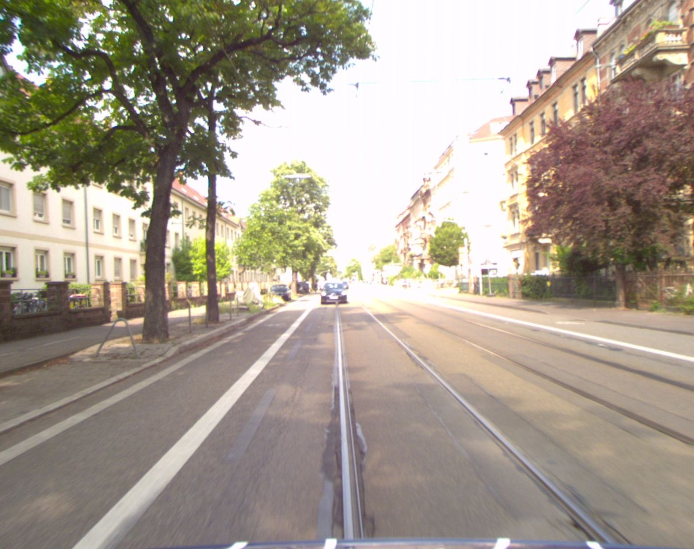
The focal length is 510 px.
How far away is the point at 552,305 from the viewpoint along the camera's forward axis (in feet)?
78.5

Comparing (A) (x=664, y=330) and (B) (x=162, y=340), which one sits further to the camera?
(A) (x=664, y=330)

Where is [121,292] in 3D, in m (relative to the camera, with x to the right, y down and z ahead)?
(-9.41, 0.77, 20.86)

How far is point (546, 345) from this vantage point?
1188cm

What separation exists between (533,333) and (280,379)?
844 centimetres

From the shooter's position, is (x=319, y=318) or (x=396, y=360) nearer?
(x=396, y=360)

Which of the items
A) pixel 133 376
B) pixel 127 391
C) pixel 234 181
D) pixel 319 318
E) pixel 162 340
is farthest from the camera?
pixel 319 318

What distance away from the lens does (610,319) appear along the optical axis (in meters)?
17.7

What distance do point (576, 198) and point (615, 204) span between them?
4.43 feet

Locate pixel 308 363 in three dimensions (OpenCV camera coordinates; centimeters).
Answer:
(-82, 181, 1039)

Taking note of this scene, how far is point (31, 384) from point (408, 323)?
39.1 feet

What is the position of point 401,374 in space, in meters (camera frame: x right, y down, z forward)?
(0.92, 1.72, 8.78)

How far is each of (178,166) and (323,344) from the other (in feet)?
21.8

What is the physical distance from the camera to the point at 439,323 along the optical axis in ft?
58.8

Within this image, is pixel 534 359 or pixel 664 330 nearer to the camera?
pixel 534 359

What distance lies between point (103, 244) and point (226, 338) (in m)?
20.2

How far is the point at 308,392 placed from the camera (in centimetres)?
760

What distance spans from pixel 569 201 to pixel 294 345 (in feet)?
43.2

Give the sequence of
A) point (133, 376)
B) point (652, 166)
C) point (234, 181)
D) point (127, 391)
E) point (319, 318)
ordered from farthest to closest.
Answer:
point (319, 318)
point (652, 166)
point (234, 181)
point (133, 376)
point (127, 391)

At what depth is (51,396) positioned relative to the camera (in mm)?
8059

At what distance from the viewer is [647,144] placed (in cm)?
1754

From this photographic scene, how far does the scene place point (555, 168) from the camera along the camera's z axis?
21.4m

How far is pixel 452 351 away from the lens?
36.5 feet
